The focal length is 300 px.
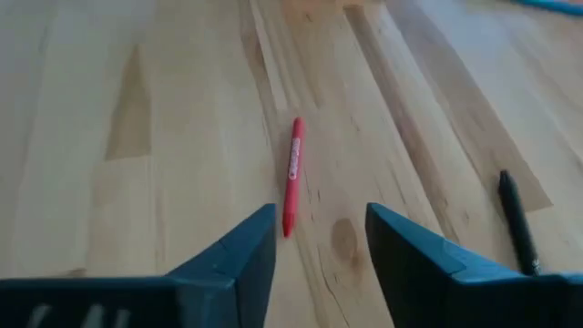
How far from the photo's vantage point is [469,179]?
209 mm

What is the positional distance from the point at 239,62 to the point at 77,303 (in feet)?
0.77

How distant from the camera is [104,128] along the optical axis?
0.687 feet

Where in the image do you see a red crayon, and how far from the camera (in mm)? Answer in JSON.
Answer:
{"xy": [291, 173], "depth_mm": 196}

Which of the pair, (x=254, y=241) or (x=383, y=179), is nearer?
(x=254, y=241)

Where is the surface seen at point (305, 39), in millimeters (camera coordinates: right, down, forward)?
(8, -110, 261)

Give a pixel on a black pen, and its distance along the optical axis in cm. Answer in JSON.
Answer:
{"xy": [517, 221], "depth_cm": 19.1}

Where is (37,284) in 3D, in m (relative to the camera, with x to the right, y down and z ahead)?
(-0.031, 0.014, 0.035)

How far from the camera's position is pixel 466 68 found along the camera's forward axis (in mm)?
257

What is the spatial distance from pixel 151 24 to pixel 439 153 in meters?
0.26

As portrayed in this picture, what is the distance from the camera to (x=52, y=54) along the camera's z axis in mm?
237

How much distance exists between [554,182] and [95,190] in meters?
0.32

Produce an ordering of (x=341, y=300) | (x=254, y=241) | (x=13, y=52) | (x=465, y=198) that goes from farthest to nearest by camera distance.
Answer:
(x=13, y=52) > (x=465, y=198) > (x=341, y=300) > (x=254, y=241)

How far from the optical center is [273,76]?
240 mm

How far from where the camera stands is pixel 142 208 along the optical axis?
18.6 cm

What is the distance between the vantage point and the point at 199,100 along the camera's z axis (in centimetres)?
22.5

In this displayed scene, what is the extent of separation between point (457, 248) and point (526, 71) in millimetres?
272

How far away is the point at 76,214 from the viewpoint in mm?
181

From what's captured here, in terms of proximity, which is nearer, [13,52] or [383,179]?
[383,179]
